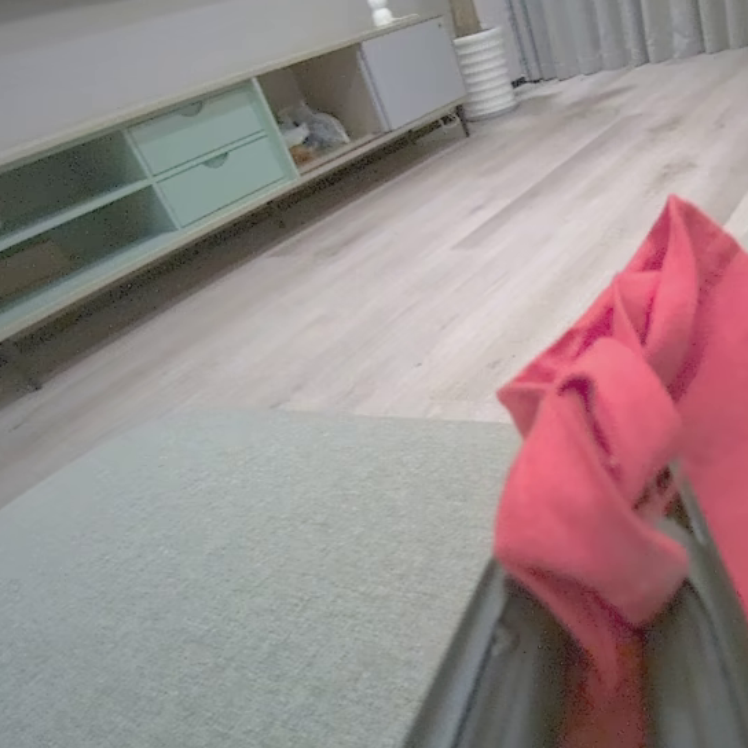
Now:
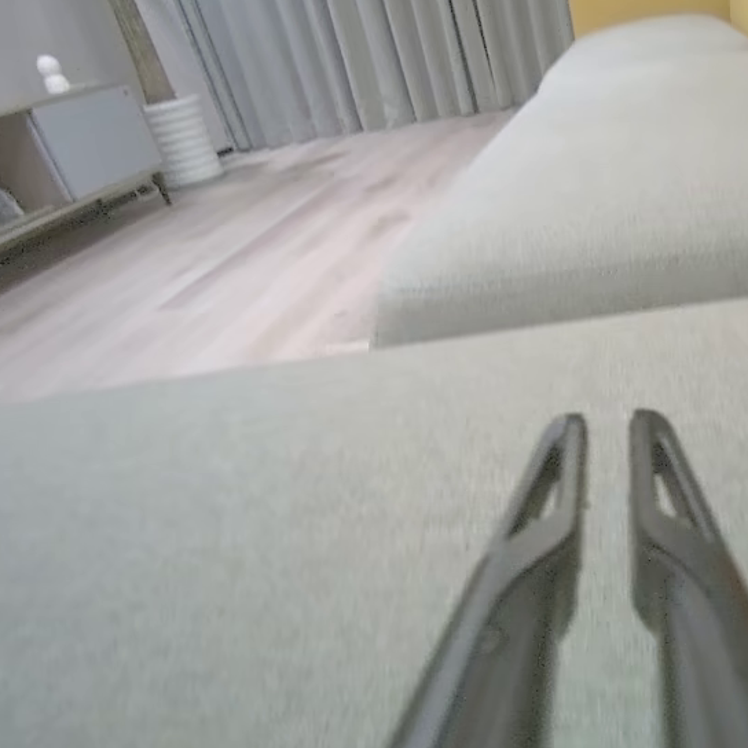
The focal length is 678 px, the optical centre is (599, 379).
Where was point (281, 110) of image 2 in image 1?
[573, 41]
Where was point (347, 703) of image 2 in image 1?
out of view
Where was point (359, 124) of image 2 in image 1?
[646, 55]
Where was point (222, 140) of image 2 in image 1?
[516, 71]
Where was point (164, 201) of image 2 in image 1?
[463, 132]
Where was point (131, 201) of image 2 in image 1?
[435, 130]
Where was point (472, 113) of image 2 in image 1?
out of view
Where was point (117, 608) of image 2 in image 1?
out of view
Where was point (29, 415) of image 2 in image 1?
[356, 469]
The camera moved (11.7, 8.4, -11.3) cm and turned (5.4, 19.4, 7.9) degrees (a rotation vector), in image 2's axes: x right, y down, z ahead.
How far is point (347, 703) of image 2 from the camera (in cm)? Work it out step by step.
In image 1: out of view, so can't triangulate
Depth ≈ 18.6 cm
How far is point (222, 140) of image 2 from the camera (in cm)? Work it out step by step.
In image 1: (516, 71)
Lens distortion: small
Without the rotation = (516, 71) rotated by (-5.4, -19.4, -7.9) degrees = (229, 147)
Parallax in x = 229 - 222 = 7 px, too small to triangulate
Depth ≈ 360.1 cm
